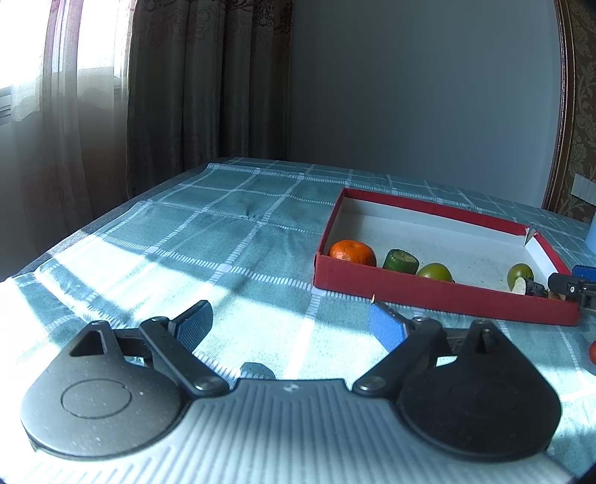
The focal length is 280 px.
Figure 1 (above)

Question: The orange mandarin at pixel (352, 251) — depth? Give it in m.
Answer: Roughly 0.229 m.

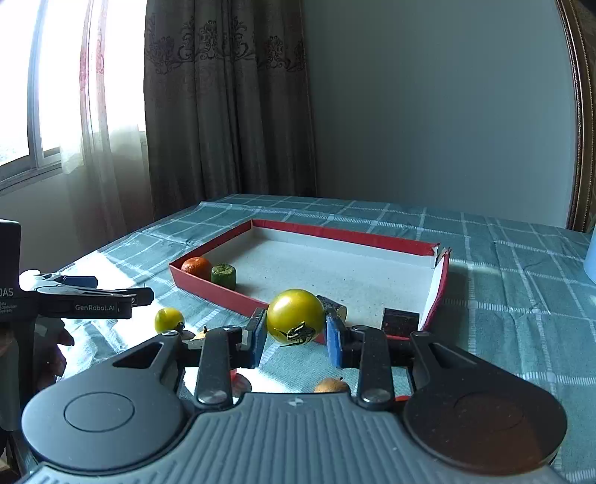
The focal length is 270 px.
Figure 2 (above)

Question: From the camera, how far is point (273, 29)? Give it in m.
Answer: Roughly 1.011 m.

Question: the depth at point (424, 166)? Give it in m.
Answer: Roughly 1.042 m.

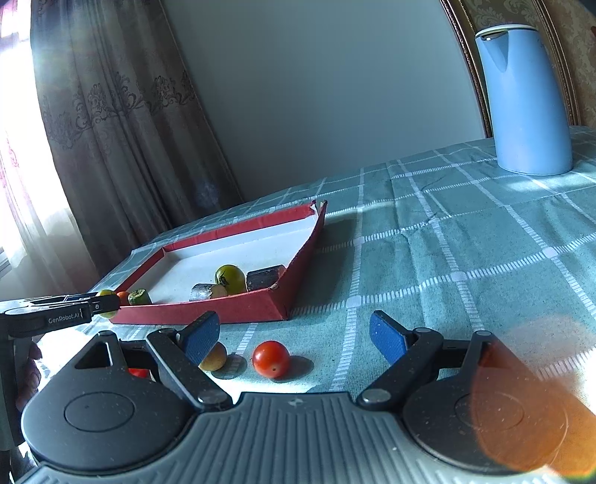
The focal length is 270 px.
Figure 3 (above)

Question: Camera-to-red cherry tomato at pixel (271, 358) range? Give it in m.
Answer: Roughly 0.173 m.

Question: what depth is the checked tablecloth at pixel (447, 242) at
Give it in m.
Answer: Roughly 0.235 m.

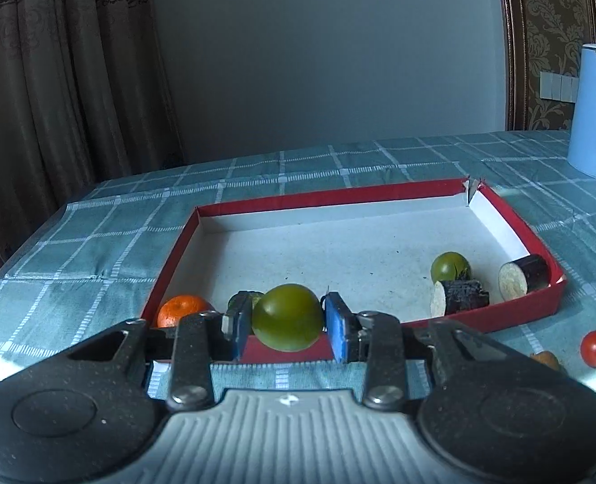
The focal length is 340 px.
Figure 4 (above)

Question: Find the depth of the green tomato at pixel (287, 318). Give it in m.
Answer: Roughly 0.129 m.

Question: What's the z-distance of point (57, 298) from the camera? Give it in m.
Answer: Roughly 0.280 m.

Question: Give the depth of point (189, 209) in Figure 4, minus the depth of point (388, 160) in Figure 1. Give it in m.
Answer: -0.707 m.

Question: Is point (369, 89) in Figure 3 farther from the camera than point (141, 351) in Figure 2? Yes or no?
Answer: Yes.

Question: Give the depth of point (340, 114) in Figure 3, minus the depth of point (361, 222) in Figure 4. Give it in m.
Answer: 0.694 m.

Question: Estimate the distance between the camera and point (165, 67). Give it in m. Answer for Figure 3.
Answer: Roughly 1.084 m.

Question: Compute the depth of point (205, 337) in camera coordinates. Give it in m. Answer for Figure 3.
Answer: Roughly 0.112 m.

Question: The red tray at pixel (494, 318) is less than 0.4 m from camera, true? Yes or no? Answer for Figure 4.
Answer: Yes.

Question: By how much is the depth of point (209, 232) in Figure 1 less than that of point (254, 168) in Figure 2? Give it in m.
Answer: 0.808 m.

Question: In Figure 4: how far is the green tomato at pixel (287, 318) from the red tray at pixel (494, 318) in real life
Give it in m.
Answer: Roughly 0.151 m.

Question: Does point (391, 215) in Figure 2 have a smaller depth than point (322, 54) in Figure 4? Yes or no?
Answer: Yes.

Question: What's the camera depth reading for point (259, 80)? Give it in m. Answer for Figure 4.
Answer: Roughly 1.074 m.

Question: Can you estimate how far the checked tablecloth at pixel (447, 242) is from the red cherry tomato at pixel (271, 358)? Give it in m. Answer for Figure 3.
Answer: Roughly 0.188 m.

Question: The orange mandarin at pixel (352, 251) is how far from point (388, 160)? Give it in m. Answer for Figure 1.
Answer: Roughly 1.044 m.

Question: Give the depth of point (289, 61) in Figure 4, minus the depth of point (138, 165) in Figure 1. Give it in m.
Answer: 0.307 m.

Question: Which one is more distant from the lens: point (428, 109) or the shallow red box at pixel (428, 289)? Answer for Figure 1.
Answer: Point (428, 109).

